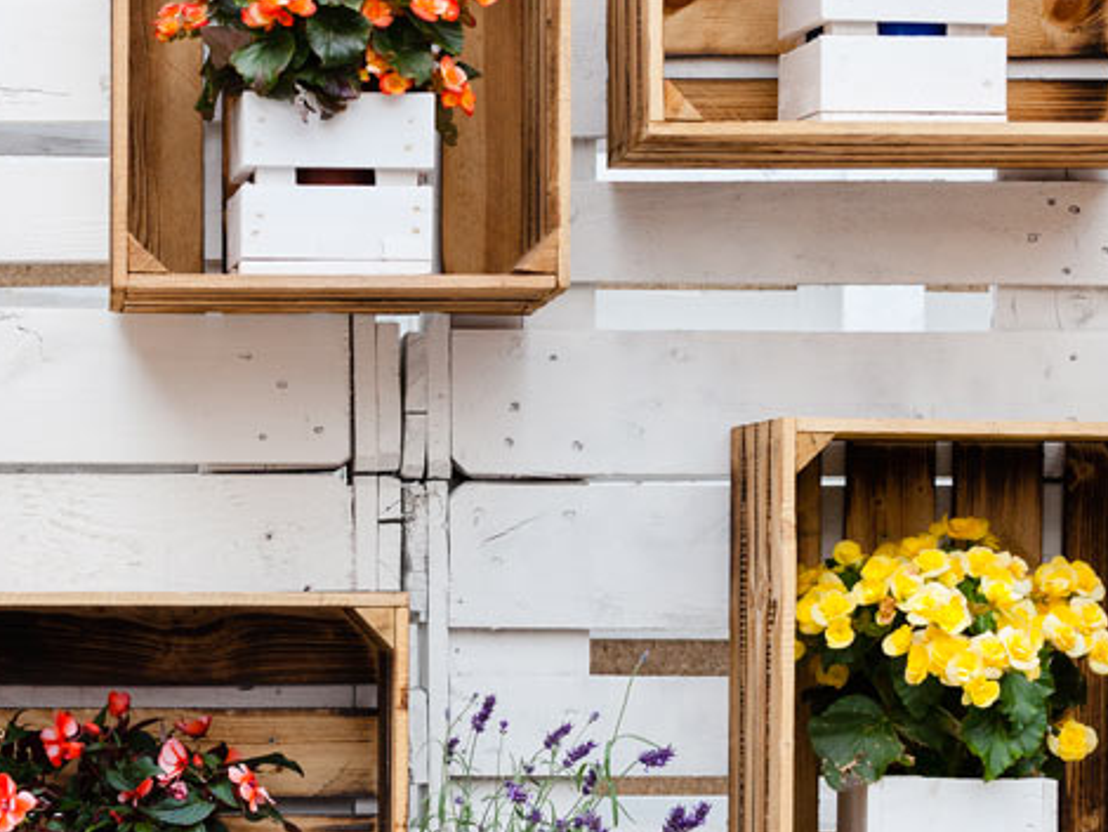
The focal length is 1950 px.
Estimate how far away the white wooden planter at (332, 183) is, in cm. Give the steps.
Endpoints: (224, 180), (436, 180)
Actual size ≈ 22.6 cm
Size in the image = 436 - 224 = 212 px
Distance from the camera = focal length × actual size / size in the image = 1950 × 22.6 / 212 = 207.9 cm
